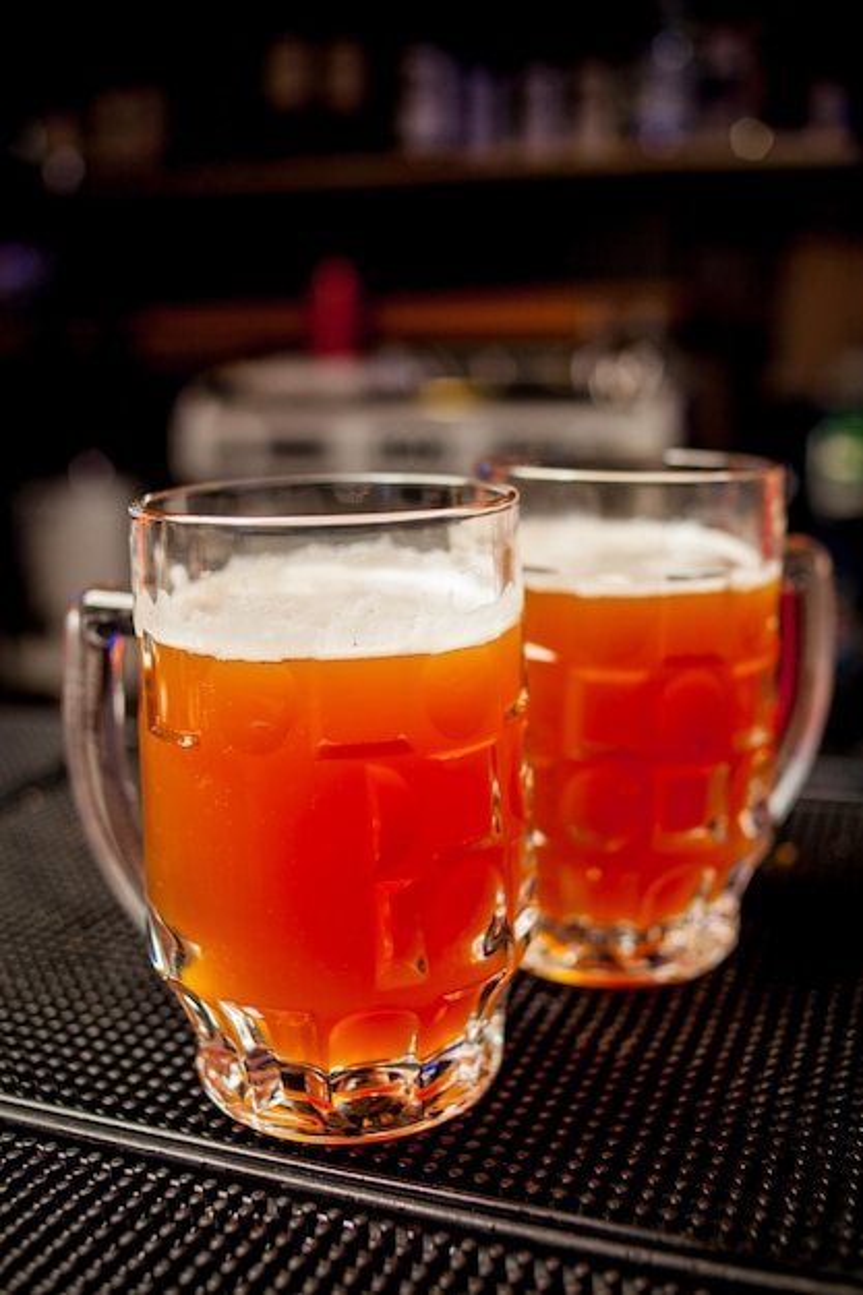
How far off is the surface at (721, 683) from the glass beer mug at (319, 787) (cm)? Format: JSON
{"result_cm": 12.9}

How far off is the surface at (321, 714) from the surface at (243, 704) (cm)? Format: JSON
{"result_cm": 1.7}

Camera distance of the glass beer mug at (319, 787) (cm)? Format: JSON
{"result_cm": 43.9}

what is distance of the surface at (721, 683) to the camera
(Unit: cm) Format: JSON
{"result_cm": 52.3}

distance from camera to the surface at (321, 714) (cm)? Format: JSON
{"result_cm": 43.6}

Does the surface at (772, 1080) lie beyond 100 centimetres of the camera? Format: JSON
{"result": false}

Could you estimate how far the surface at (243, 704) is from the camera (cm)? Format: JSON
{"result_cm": 43.9}

